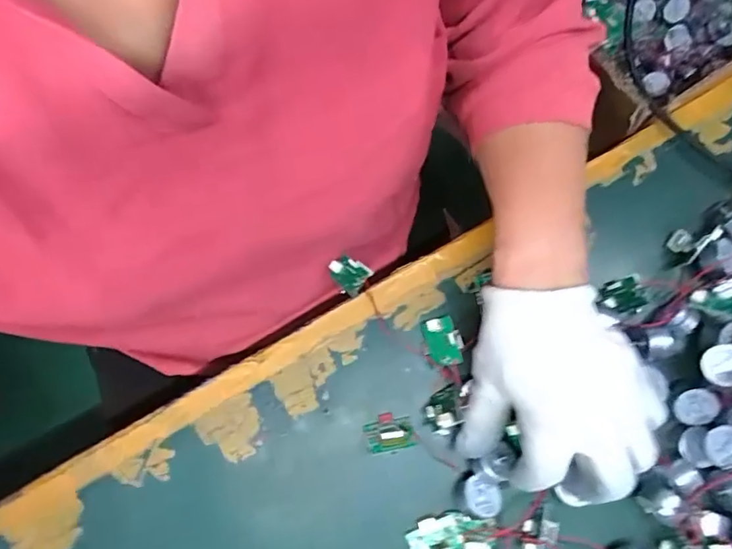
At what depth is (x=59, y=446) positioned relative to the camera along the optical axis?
1081 mm

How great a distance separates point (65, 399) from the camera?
1.120 m

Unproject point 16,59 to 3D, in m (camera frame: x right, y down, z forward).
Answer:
(-0.120, -0.074, 0.174)

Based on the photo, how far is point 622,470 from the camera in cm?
26.3

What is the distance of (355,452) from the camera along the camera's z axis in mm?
396

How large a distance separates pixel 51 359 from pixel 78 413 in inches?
5.40

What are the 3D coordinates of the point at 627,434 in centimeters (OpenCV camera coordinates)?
(13.3, 8.1, 26.8)

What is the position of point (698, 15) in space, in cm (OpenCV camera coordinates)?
(34.5, -26.9, 55.1)

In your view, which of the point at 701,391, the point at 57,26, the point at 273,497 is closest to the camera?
the point at 57,26

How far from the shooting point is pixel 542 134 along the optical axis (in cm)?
30.7

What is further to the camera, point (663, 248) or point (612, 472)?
point (663, 248)

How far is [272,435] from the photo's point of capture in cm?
32.4

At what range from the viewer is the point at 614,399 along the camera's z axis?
27.1 centimetres

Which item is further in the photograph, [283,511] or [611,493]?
[283,511]

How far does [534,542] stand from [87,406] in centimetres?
109.5

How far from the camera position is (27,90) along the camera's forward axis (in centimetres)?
18.2

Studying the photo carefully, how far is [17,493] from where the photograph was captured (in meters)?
0.312

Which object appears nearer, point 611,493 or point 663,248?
point 611,493

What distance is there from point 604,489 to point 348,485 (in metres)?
0.190

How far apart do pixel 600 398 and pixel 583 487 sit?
0.052 metres

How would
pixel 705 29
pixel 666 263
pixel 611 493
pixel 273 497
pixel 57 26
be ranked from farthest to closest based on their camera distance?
1. pixel 705 29
2. pixel 273 497
3. pixel 666 263
4. pixel 611 493
5. pixel 57 26

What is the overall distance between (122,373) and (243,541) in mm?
236

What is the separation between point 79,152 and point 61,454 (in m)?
1.096
